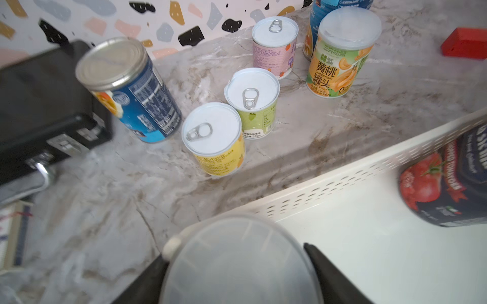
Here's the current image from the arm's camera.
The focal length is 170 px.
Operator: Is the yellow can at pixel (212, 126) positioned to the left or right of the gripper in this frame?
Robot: Easy: left.
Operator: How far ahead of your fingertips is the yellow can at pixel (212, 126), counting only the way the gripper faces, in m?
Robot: That'd be 0.142m.
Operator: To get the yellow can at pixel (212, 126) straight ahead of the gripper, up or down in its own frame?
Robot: Shift up.
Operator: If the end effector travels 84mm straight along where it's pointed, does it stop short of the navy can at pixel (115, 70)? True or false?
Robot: true
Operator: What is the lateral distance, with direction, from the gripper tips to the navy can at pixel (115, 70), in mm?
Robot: About 144mm left, I think.
